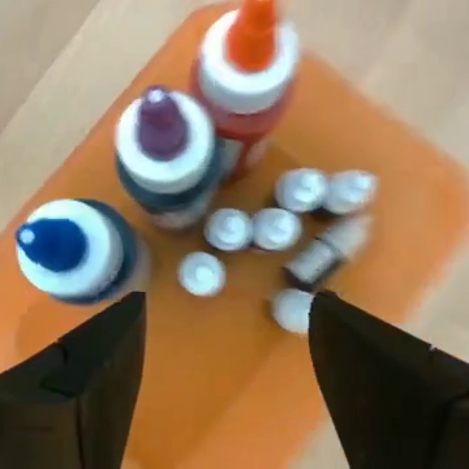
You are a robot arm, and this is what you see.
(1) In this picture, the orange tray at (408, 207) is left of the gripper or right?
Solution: right
